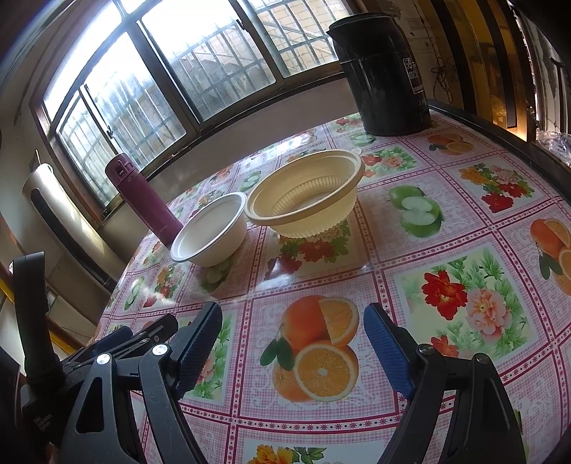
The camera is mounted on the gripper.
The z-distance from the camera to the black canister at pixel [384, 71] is 257 mm.
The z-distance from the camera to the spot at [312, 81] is 955 mm.
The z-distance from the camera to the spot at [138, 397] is 169 mm.
